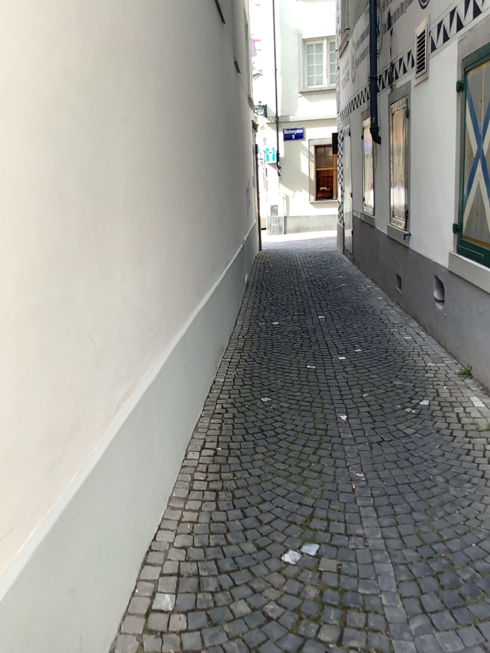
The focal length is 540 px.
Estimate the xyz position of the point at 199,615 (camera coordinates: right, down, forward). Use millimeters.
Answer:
(-169, 1114, 2039)

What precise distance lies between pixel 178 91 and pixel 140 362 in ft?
6.43

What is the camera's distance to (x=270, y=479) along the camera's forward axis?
9.85ft

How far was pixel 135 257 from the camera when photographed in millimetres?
2475

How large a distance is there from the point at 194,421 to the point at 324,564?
1.50m

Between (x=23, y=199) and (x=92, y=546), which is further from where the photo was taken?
(x=92, y=546)

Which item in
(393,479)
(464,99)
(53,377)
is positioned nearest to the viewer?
(53,377)

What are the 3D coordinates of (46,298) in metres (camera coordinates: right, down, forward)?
(-0.56, -0.06, 1.54)

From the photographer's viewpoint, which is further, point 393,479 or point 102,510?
point 393,479

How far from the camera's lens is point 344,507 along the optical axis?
2725mm

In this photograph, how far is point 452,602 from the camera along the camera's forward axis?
208 cm

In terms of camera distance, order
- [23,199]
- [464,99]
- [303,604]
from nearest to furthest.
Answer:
[23,199], [303,604], [464,99]

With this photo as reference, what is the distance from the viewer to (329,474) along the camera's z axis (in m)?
3.05

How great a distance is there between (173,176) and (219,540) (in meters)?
2.10

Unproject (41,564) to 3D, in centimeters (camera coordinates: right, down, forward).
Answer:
(-53, 64, 142)

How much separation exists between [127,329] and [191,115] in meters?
2.32

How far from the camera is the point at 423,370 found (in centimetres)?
455

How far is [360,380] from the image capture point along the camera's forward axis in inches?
174

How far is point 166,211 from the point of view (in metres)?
3.08

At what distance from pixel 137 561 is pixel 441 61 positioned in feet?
14.6

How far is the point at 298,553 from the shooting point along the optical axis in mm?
2391

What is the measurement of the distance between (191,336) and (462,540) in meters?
2.01

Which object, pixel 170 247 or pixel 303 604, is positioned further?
pixel 170 247
